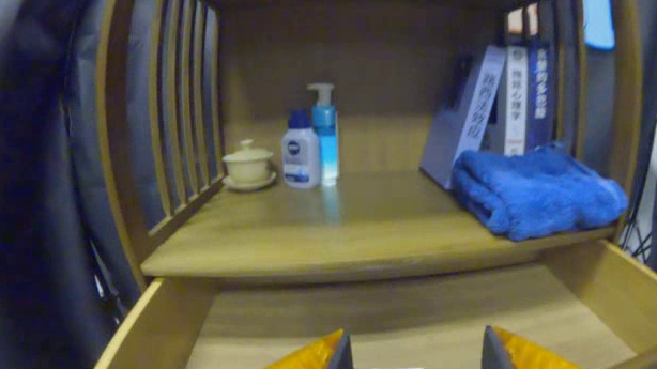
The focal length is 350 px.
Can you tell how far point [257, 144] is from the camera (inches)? Close to 24.8 inches.
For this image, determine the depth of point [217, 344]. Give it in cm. 34.8 centimetres from the camera.
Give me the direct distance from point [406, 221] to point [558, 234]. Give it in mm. That's roughly 171 millimetres.
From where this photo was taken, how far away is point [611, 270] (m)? 0.288 metres or so.
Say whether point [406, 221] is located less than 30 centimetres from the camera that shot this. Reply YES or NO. NO
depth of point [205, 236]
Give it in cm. 38.1 centimetres or so.
